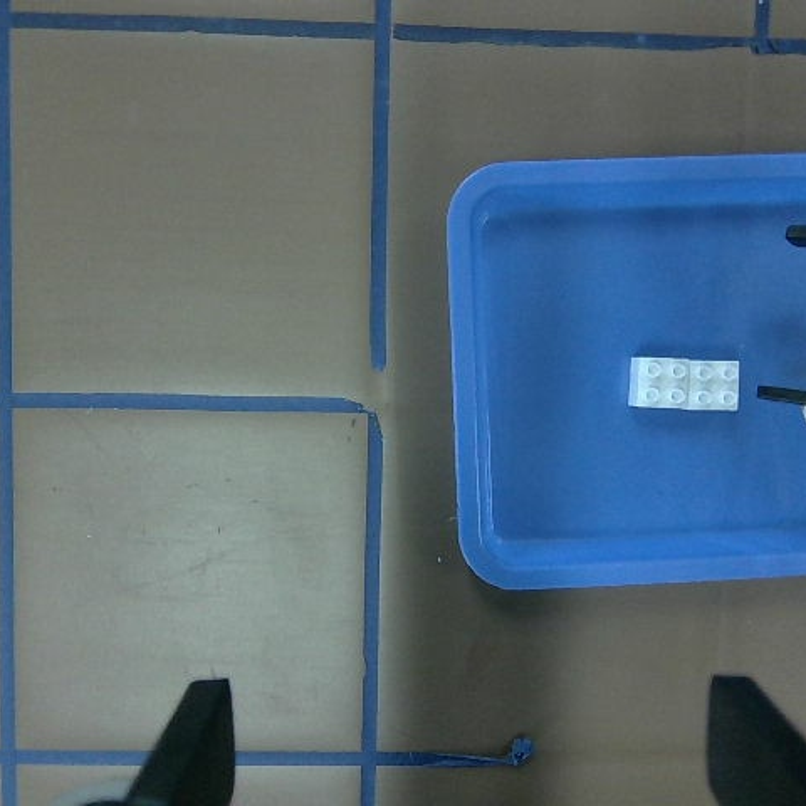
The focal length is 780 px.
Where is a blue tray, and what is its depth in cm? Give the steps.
Location: (590, 264)
Edge pixels: (689, 158), (706, 580)
Apparent size = √((706 − 689)² + (580 − 158)²) = 422 px
Physical size ≈ 26.6 cm
Depth = focal length × physical size / apparent size = 780 × 26.6 / 422 = 49.2 cm
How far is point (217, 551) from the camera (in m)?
0.52
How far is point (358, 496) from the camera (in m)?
0.52
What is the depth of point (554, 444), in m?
0.52
